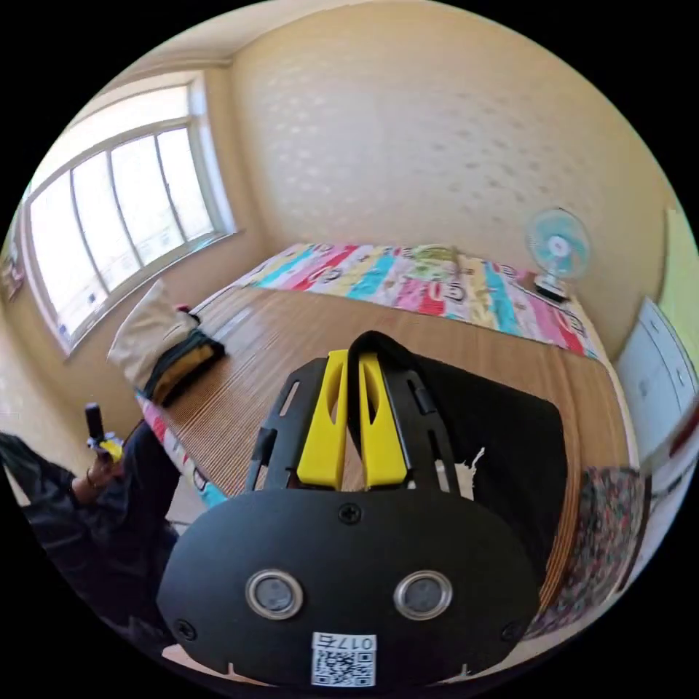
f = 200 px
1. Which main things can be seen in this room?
A bed, a window, a fan, a gripper, black cloth, folded fabric and a person
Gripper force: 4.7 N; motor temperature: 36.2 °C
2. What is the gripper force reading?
4.7 N
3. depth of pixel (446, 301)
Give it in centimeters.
75.3 cm.
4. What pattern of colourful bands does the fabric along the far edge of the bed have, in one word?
Striped
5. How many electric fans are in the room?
One
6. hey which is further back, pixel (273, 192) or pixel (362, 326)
Pixel (273, 192).
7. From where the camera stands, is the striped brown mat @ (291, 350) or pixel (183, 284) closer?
The striped brown mat @ (291, 350).
